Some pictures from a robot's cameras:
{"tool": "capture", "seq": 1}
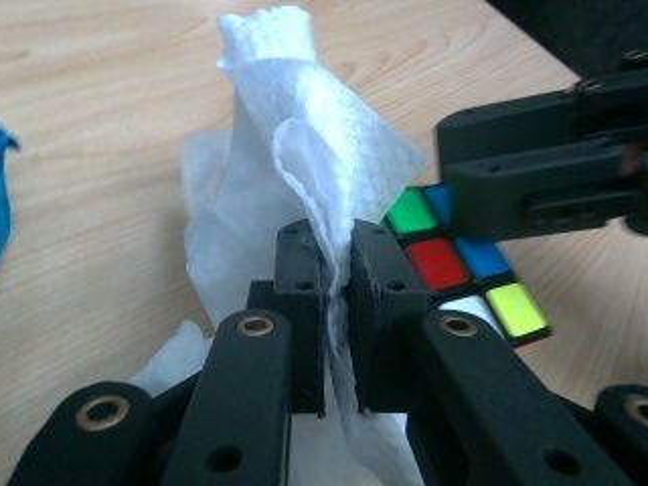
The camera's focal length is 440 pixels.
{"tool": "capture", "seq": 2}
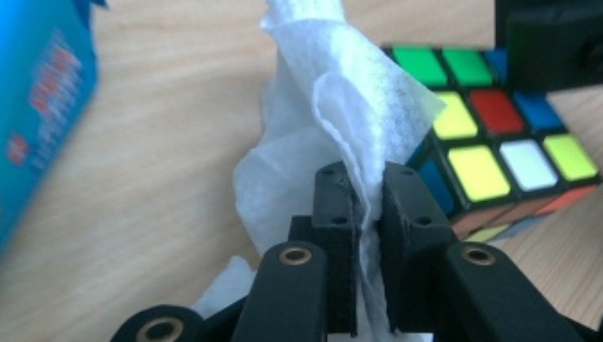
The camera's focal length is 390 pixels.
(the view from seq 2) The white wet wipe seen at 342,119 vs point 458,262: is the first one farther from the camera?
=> Yep.
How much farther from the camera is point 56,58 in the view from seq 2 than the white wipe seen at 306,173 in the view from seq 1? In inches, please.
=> 1.3 inches.
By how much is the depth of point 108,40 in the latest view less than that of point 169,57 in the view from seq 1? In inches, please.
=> 2.2 inches.
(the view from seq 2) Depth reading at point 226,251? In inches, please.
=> 5.0 inches.
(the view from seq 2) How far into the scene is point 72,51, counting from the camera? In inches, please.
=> 4.7 inches.
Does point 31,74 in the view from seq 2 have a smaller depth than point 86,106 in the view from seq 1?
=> Yep.
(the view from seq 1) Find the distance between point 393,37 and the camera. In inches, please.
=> 12.3 inches.
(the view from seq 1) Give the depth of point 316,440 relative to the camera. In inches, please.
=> 3.1 inches.
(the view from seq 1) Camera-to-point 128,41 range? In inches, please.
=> 8.3 inches.
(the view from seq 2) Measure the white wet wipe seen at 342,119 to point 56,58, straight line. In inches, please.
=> 3.3 inches.
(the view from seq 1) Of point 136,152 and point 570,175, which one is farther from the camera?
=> Point 136,152.
